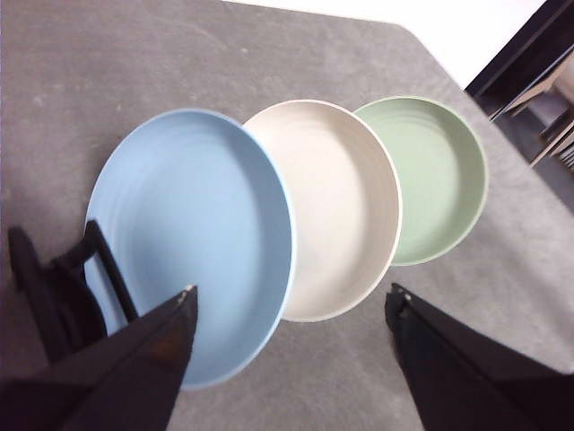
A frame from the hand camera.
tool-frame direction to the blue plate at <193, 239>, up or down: Down.
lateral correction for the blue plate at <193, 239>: Left.
